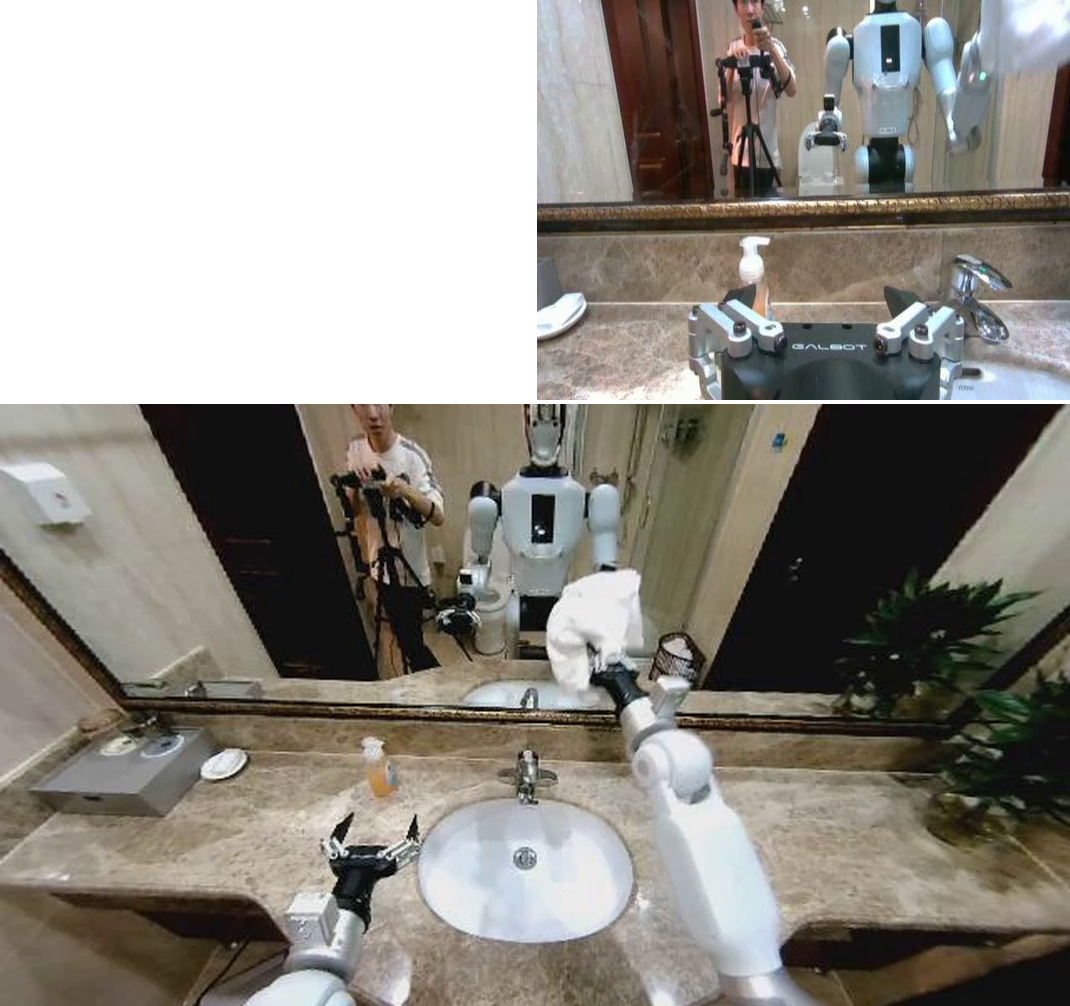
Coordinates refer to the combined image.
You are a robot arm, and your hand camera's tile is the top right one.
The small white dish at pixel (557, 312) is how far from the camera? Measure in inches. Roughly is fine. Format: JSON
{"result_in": 22}
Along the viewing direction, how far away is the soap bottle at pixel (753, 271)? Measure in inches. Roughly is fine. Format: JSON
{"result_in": 18}
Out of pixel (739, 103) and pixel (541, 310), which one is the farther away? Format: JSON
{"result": "pixel (739, 103)"}
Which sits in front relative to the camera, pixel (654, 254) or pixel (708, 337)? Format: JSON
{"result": "pixel (708, 337)"}
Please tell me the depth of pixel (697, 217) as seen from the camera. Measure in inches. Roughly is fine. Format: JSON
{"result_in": 22}
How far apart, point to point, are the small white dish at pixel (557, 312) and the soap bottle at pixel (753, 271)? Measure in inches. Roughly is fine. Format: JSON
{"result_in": 17}
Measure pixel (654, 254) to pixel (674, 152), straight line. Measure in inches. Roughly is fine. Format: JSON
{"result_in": 60}
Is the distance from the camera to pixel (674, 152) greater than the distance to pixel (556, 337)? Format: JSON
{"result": true}
